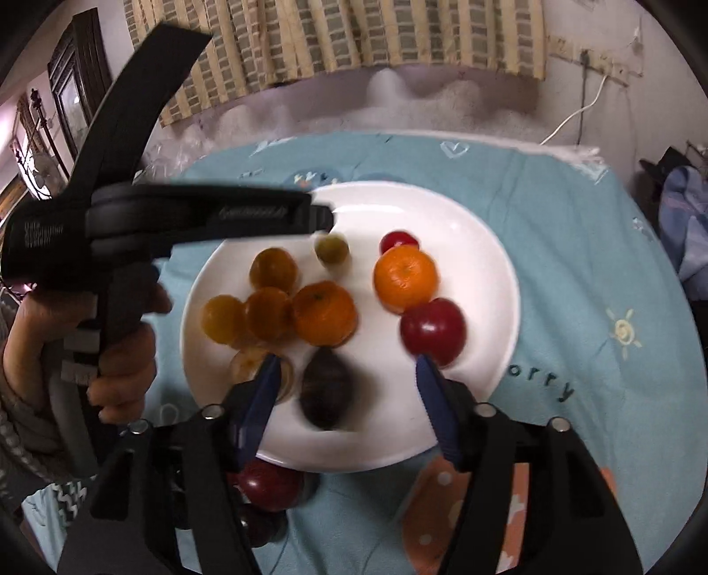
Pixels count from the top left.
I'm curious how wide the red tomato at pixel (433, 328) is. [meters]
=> roughly 0.037 m
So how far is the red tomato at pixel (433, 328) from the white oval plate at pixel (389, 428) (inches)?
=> roughly 2.5 in
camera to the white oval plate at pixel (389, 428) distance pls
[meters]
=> roughly 0.139 m
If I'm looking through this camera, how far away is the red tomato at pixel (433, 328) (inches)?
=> roughly 5.6 in
